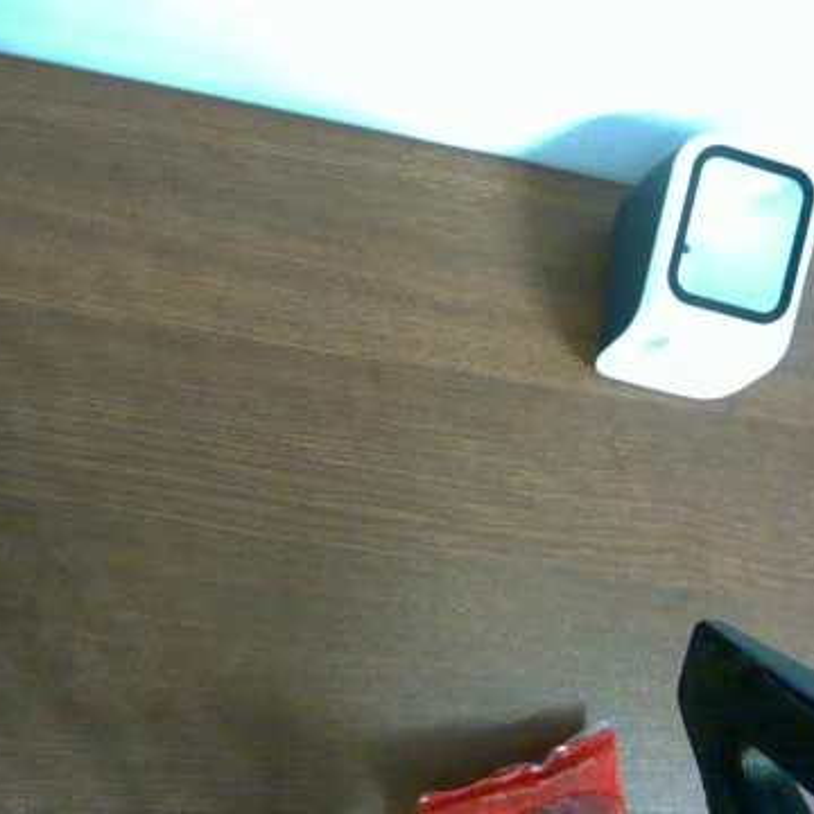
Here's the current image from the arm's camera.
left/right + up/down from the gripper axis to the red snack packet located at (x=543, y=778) 0.107 m to the right and 0.254 m down
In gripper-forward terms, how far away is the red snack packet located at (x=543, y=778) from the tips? 0.175 m
